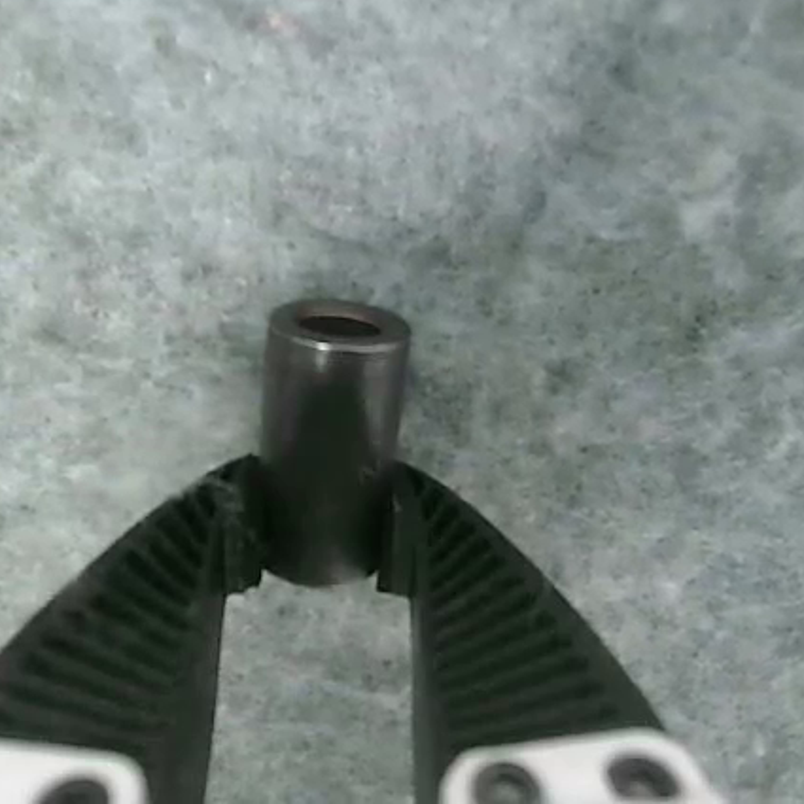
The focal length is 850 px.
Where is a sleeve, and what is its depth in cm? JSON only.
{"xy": [335, 409], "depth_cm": 10.7}
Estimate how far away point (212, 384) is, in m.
0.12
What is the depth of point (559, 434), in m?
0.13
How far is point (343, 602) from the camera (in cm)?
13.2
